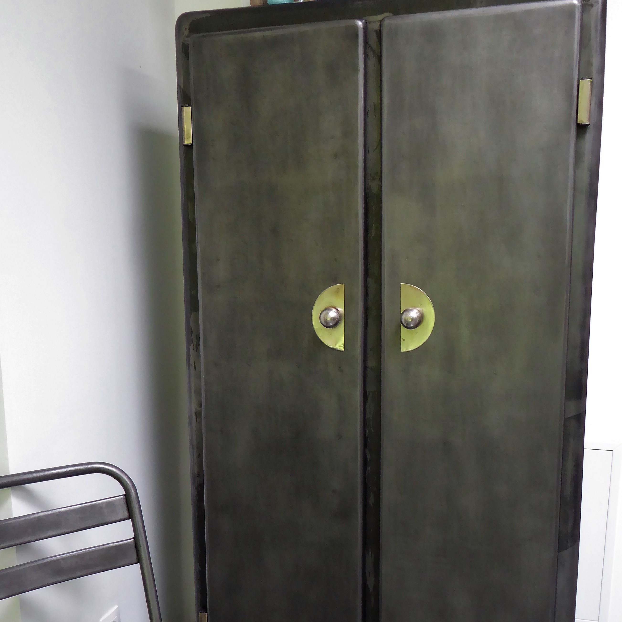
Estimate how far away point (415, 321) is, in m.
1.762
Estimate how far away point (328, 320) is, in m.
1.821
